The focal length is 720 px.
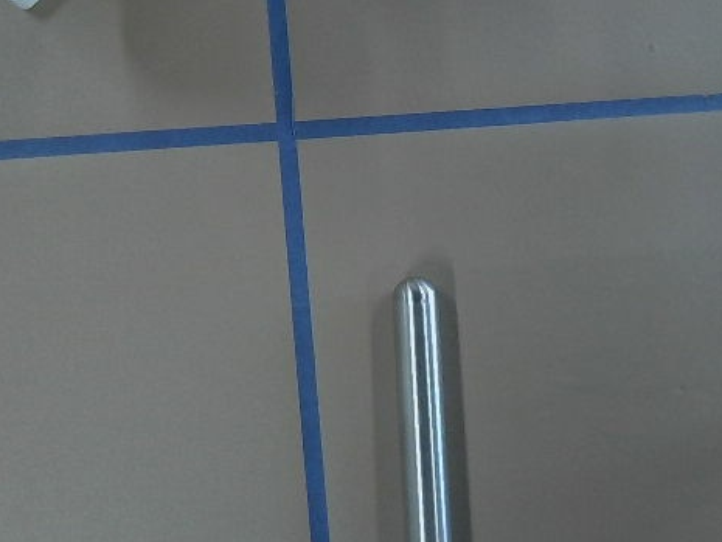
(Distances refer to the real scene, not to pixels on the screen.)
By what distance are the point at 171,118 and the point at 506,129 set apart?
179 mm

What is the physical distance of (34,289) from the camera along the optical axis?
38.5 cm

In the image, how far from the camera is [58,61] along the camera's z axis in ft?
1.25

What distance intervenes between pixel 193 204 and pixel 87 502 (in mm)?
164

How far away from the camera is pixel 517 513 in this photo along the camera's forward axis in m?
0.39

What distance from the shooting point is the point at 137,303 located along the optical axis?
386 millimetres

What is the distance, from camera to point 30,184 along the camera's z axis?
384 mm

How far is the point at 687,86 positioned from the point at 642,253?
0.10 metres

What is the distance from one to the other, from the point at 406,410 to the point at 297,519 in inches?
3.27

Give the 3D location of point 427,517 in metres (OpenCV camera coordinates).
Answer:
(0.035, 0.127, 0.375)

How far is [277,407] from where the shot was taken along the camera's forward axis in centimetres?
38.9

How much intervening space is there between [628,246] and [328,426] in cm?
19.1

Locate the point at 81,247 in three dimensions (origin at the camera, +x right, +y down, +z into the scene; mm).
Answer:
(-145, -12, 385)

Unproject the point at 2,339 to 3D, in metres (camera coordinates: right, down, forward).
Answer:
(-0.184, 0.035, 0.385)

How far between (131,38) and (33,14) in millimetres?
51

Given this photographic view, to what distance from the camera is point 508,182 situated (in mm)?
390

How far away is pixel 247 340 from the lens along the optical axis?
388 millimetres

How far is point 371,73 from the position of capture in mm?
386
